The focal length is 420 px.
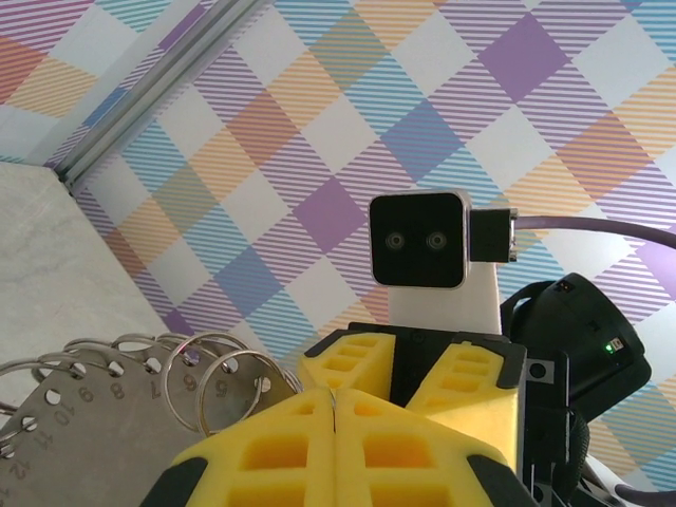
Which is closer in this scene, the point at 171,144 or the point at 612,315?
the point at 612,315

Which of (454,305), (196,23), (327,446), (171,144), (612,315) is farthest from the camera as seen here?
(171,144)

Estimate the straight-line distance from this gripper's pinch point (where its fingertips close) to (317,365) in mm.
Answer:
43

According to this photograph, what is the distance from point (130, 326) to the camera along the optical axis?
570 millimetres

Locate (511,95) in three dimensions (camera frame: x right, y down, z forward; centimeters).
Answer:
(25.5, -22.6, 58.5)

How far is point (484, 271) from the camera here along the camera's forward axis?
174 millimetres

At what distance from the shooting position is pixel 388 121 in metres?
0.621

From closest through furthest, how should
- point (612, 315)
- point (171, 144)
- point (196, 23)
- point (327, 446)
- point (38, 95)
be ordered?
point (327, 446) → point (612, 315) → point (38, 95) → point (196, 23) → point (171, 144)

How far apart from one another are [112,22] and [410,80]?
40.9cm

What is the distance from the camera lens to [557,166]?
1.912 feet

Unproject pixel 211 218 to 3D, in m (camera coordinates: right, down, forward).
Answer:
(-0.199, -0.061, 0.687)

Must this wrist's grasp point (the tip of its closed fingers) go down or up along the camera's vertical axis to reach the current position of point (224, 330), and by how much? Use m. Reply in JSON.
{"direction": "down", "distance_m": 0.092}

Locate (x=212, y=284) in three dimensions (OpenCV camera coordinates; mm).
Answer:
(-200, 50, 697)

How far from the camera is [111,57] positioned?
57.7cm

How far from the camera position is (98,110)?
2.127ft

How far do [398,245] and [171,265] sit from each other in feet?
1.986

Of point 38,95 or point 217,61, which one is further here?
point 217,61

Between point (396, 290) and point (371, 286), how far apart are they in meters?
0.460

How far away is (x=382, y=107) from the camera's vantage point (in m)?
0.620

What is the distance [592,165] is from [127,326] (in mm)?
682

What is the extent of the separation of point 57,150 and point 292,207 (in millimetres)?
388

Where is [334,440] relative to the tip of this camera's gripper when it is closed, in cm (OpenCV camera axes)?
(0.0, -0.5, -2.5)

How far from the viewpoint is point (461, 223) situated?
0.171 m

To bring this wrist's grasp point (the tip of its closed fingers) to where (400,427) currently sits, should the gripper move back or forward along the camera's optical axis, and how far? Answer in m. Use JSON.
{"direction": "back", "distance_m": 0.021}

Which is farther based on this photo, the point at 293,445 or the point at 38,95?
the point at 38,95

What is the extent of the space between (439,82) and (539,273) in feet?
1.026

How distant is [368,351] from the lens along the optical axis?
15.0 cm
